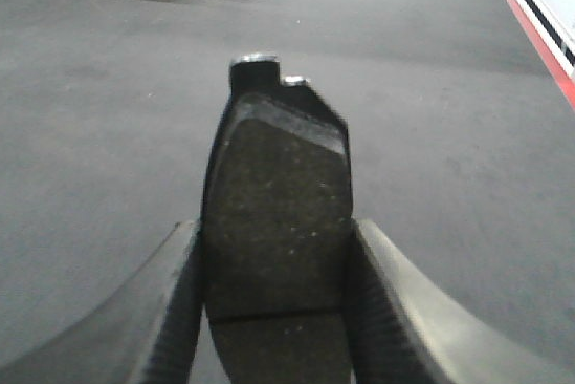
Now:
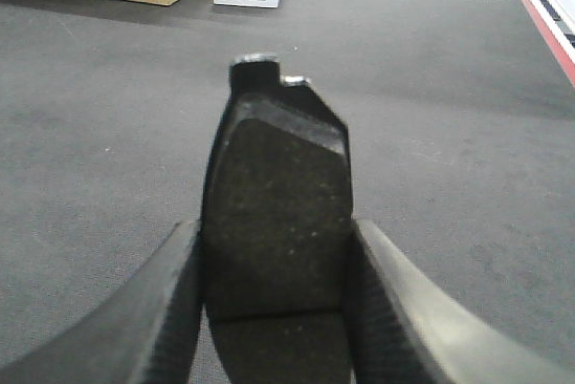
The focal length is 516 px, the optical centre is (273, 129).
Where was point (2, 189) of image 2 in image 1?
[71, 121]
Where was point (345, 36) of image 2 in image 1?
[341, 12]
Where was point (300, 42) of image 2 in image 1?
[302, 17]
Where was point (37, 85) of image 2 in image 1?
[81, 49]
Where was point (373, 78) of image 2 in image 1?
[366, 44]
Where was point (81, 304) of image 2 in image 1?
[149, 192]
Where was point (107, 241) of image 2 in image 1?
[161, 154]
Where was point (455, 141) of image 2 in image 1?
[434, 89]
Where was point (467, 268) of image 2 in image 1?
[441, 171]
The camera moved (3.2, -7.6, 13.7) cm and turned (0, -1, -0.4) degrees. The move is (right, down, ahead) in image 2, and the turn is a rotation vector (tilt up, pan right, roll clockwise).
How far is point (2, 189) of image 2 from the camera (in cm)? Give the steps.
In image 1: (71, 121)
Lens distortion: small
Corrected for the turn = (71, 121) rotated by (0, 1, 0.4) degrees = (81, 120)
Disparity in x = 81 - 2 = 79 px
Pixels from centre = 81 - 273 = -192 px
Depth = (focal length × move right - pixels from centre × move ahead) / disparity = (516 × 3.2 - (-192) × 13.7) / 79 = (1651.2 - (-2630.4)) / 79 = 4281.6 / 79 = 54.2 cm
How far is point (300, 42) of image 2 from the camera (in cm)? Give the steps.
In image 1: (302, 17)
Lens distortion: small
Corrected for the turn = (302, 17) rotated by (0, 1, 0.4) degrees = (312, 17)
Disparity in y = 17 - 42 = -25 px
Pixels from centre = 17 - 129 = -112 px
Depth = (focal length × move down - pixels from centre × move ahead) / disparity = (516 × (-7.6) - (-112) × 13.7) / (-25) = (-3921.6 - (-1534.4)) / (-25) = -2387.2 / (-25) = 95.5 cm
